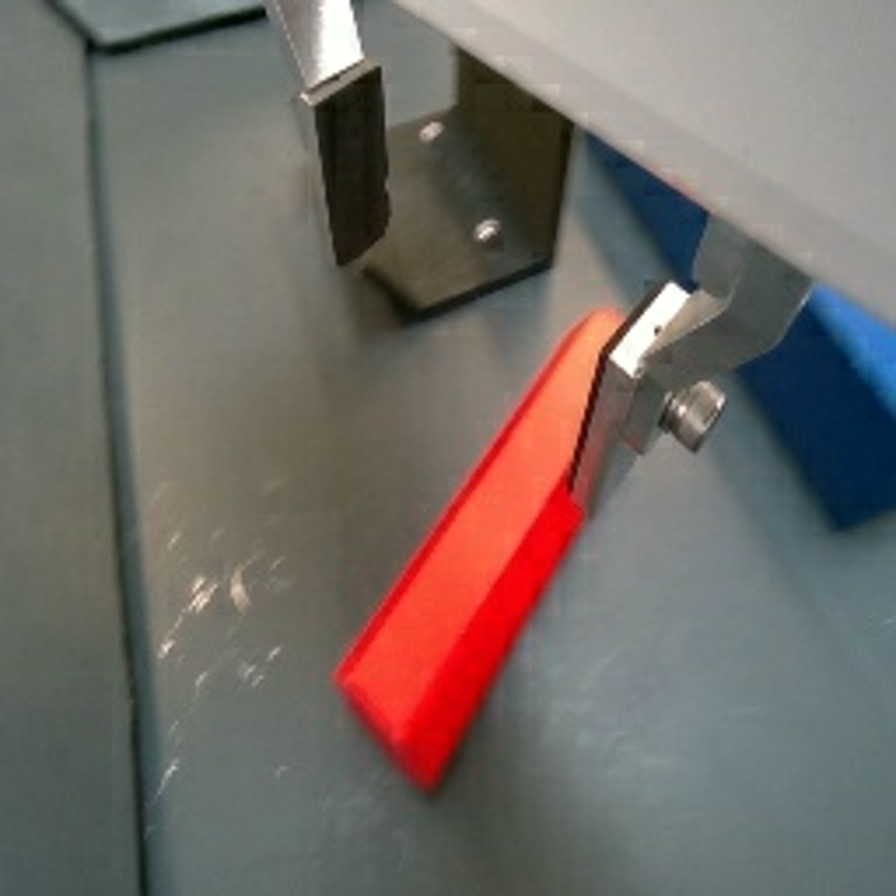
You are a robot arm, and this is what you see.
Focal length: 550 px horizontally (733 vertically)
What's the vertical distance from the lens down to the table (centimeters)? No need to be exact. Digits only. 20
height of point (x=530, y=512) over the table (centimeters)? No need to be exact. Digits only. 4
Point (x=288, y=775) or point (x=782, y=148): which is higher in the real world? point (x=782, y=148)
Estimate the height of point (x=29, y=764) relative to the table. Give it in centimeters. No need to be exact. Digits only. 3
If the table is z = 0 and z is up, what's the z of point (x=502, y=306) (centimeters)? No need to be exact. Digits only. 0
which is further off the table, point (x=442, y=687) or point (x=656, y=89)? point (x=656, y=89)
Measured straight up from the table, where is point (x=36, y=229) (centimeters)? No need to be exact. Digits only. 3
